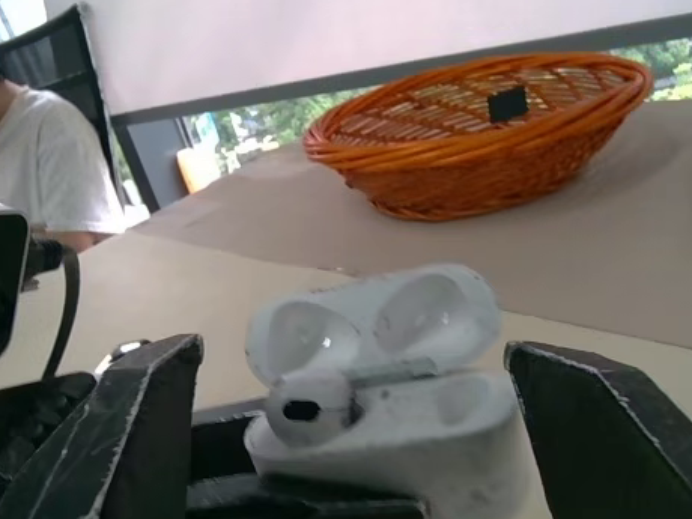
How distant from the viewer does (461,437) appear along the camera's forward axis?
96 millimetres

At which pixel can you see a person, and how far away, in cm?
[2, 142], 100.0 cm

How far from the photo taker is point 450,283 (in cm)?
11.1

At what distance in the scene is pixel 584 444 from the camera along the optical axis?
0.078m

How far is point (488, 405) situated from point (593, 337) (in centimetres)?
19.8

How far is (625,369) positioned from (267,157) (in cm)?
72.2

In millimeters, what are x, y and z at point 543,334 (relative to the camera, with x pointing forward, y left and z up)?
(286, -96, -37)

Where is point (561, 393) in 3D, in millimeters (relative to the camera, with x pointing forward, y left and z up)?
(87, -32, -20)

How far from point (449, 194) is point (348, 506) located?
33.2 centimetres

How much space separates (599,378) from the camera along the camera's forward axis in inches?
3.03

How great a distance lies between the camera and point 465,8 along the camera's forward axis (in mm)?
789

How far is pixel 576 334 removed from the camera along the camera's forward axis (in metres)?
0.282

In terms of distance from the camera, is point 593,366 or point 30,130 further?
point 30,130

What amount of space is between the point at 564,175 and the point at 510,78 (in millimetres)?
157

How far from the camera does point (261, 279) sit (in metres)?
0.433

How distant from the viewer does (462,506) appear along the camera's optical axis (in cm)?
10.5

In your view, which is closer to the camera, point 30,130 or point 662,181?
point 662,181

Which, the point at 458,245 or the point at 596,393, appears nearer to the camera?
the point at 596,393

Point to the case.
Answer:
[409, 418]
